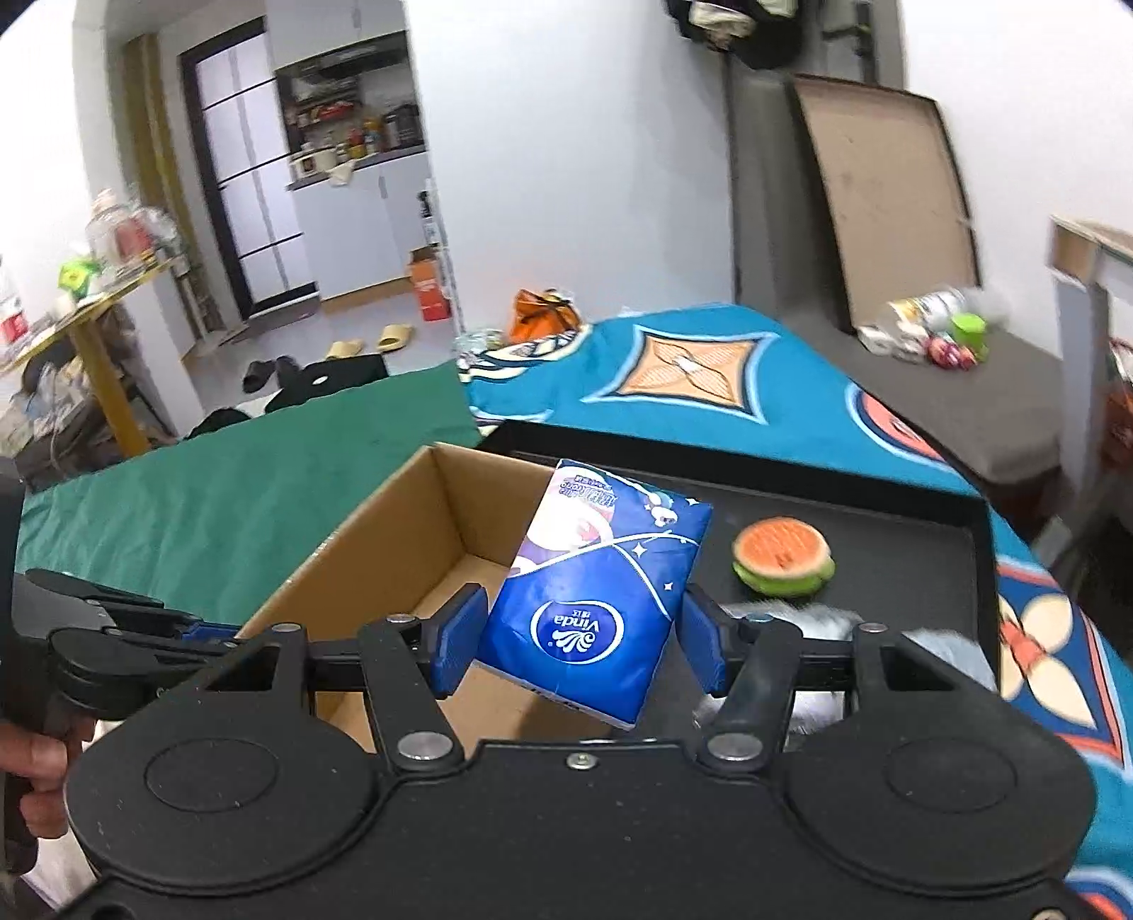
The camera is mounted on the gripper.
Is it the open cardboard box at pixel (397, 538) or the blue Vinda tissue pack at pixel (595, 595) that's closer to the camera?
blue Vinda tissue pack
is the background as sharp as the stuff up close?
No, the background is softer.
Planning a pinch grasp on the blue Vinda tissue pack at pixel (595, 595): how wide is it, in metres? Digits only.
0.041
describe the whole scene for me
A black gripper with blue pads is holding a packet above a cardboard box and a black tray, set on green and patterned blue fabric. Part of a hand shows at the left edge, next to what looks like a second black gripper. Behind are a cluttered table, a kitchen area with a paneled door, and a grey seat with assorted items on it.
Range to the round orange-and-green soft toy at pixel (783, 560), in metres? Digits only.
0.304
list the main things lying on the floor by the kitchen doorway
Yellow slippers, a pair of dark shoes, a black item and an orange-red box.
